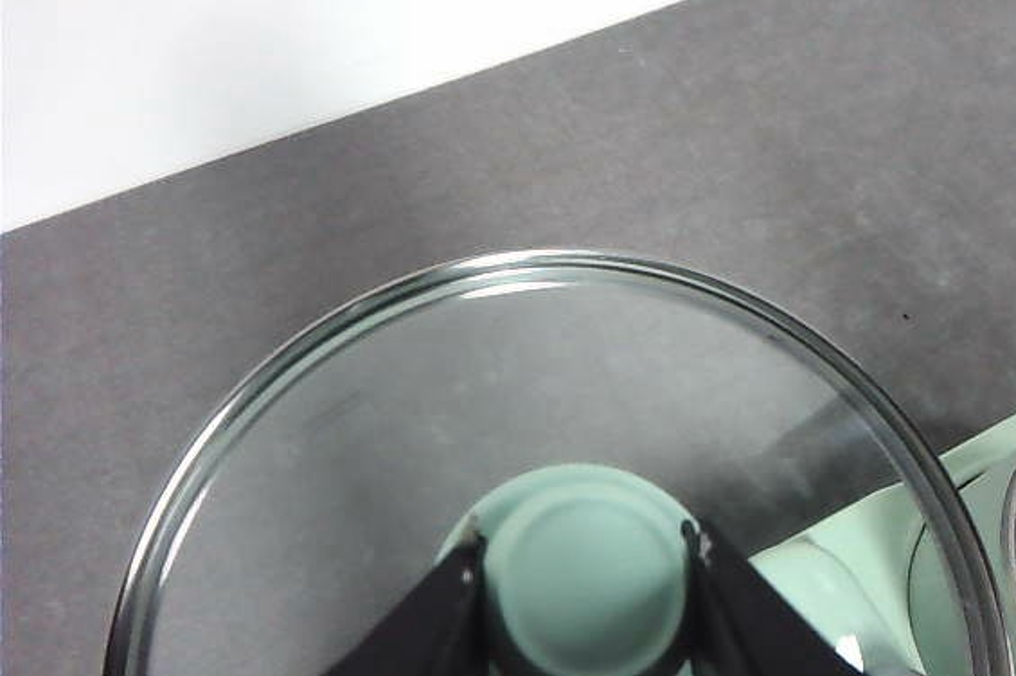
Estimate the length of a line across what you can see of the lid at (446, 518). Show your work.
Actual size ≈ 14.9 cm
Opposite edges: (150, 518), (964, 518)
Size in pixels = 964 - 150 = 814 px
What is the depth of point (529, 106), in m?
0.559
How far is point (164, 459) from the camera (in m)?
0.437
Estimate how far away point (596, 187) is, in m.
0.534
